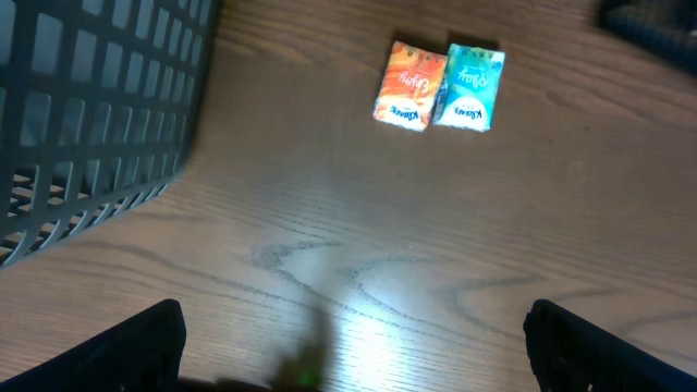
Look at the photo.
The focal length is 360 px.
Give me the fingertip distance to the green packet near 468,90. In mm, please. 289 millimetres
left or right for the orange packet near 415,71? Right
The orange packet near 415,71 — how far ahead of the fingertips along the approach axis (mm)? 281 millimetres
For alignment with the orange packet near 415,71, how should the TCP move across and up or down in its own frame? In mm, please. Right 61 millimetres and up 32 millimetres
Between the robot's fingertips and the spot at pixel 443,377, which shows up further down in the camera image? The spot at pixel 443,377
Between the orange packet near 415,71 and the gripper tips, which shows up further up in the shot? The orange packet near 415,71
